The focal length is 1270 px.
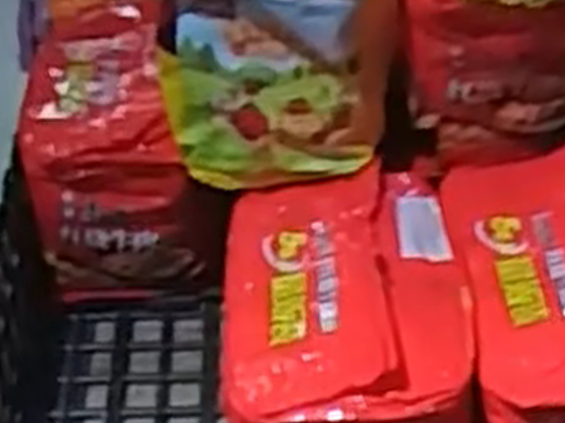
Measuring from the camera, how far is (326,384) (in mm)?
666

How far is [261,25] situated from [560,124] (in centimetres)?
19.8

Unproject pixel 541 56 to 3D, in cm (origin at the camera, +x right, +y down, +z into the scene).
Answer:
(14.9, -8.9, 76.2)

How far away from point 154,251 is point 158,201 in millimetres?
45

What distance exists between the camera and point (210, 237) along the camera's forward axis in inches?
33.95

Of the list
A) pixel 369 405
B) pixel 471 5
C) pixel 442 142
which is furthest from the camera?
pixel 442 142

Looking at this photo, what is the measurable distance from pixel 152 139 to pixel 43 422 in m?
0.200

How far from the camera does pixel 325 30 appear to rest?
738mm

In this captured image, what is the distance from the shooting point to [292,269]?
762mm

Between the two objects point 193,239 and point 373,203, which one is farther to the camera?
point 193,239

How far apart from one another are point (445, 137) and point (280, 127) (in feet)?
0.343

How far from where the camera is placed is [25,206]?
869 millimetres

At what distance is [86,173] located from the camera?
836 millimetres

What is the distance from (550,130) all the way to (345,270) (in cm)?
17.6

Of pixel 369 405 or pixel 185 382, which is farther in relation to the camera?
pixel 185 382

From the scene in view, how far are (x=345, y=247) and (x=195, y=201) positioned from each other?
0.141m

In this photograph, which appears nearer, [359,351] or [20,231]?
[359,351]

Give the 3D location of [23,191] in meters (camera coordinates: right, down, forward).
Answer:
(-0.176, -0.014, 0.860)

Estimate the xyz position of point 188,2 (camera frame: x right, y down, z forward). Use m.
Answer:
(-0.055, -0.120, 0.744)

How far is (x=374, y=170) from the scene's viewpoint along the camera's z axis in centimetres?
79.4

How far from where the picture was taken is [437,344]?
682mm

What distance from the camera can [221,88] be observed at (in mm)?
767

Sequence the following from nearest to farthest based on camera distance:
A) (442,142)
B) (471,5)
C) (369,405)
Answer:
(369,405)
(471,5)
(442,142)
